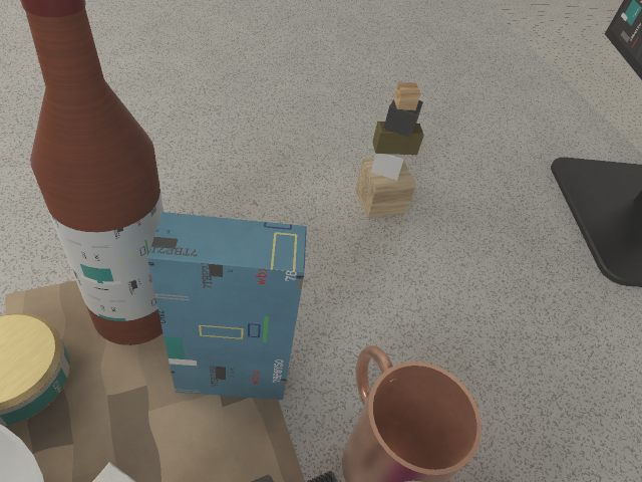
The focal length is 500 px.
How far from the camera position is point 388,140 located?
0.530m

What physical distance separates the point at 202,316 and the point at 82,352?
0.169 metres

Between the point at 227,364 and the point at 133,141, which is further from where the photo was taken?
the point at 227,364

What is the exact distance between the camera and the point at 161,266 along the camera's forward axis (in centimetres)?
29.4

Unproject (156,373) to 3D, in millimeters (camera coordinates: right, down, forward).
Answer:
(-141, 114, 432)

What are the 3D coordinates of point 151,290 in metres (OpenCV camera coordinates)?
(-0.136, 0.040, 0.405)

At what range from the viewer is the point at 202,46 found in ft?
2.613

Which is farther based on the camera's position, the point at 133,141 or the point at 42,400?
the point at 42,400

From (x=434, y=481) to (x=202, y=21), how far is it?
79.6 cm

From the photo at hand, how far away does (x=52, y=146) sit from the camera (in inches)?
11.66

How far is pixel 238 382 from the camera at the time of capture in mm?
406

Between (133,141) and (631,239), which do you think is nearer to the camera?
(133,141)

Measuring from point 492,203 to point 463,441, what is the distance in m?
0.367

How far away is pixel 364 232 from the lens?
57.5 cm

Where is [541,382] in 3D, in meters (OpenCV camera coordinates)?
(0.209, 0.134, 0.476)

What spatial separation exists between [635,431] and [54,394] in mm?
503

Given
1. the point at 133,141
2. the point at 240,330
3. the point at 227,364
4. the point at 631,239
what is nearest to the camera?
the point at 133,141

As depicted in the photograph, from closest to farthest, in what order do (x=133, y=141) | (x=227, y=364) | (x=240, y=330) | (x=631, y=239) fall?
(x=133, y=141), (x=240, y=330), (x=227, y=364), (x=631, y=239)

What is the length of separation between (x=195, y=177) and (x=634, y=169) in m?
0.604

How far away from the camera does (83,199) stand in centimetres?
31.1

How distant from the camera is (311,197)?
60.2 centimetres

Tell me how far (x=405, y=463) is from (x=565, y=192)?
0.487m

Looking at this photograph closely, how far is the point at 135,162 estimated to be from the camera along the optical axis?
1.047ft
